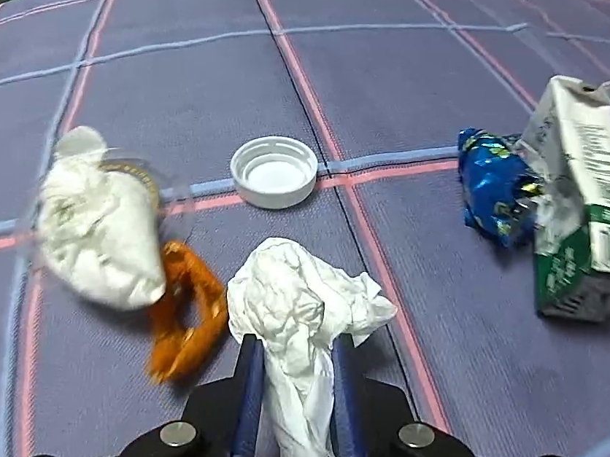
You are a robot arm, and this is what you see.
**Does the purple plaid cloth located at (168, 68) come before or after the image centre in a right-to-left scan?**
after

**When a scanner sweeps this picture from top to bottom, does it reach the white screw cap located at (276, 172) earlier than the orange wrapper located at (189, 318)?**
yes

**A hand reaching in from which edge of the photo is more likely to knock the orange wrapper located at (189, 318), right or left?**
left

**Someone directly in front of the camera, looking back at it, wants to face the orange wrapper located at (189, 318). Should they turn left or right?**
right

